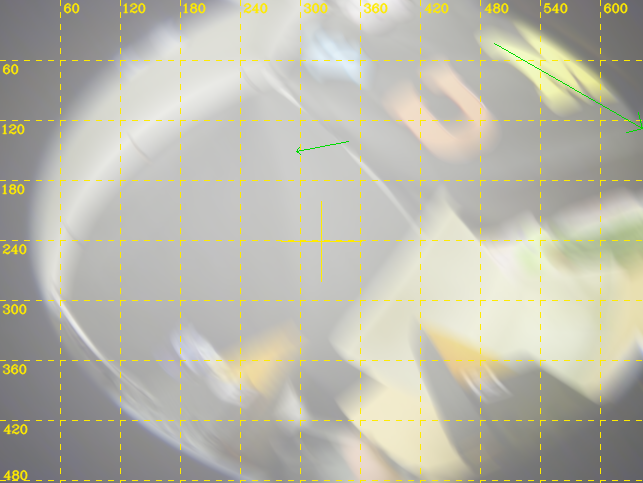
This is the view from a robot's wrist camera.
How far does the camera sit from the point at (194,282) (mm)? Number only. 801
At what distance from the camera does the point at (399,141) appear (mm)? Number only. 653
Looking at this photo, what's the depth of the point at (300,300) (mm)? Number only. 879
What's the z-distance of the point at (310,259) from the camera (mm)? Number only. 881
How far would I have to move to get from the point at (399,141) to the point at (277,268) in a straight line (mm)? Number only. 731
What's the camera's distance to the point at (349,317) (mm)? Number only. 859
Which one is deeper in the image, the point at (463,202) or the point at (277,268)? point at (277,268)
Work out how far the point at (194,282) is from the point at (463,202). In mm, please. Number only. 1126
